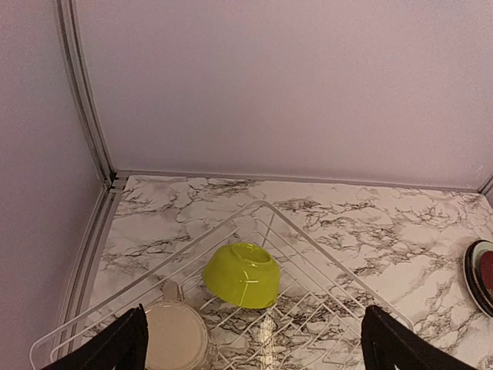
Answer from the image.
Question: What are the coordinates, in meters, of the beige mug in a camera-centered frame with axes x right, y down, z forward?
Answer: -0.069, 0.133, 0.204

